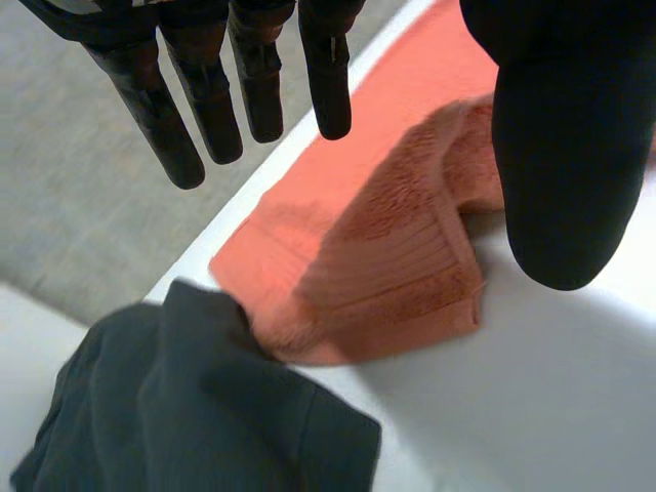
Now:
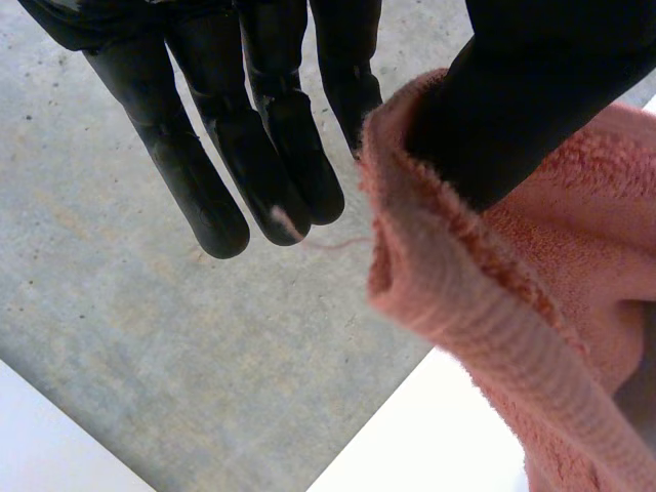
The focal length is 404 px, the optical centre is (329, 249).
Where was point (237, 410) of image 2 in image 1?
[75, 189]
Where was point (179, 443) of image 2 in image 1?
[7, 226]
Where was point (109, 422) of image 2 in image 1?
out of view
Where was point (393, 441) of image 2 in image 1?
[245, 205]
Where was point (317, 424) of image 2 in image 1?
[172, 205]
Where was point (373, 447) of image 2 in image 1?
[228, 217]
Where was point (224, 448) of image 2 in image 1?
[66, 231]
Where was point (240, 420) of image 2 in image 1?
[80, 201]
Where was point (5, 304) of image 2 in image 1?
out of view
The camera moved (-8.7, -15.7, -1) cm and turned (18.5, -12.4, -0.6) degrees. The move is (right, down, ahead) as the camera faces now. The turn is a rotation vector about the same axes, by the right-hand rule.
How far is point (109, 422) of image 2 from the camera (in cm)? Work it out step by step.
Same point in image 1: out of view, so can't triangulate
Estimated depth ~ 64.1 cm
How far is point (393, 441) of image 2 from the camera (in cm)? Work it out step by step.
Same point in image 1: (245, 205)
Lens distortion: small
With the camera's turn undone = (245, 205) rotated by (-18.5, 12.4, 0.6) degrees = (333, 337)
Shift in y = 337 - 441 = -104 px
Pixels from centre = 337 - 249 = 88 px
Depth = (focal length * move down - pixels from centre * move ahead) / shift = (404 * (-15.7) - 88 * (-1)) / (-104) = (-6342.8 - (-88)) / (-104) = -6254.8 / (-104) = 60.1 cm
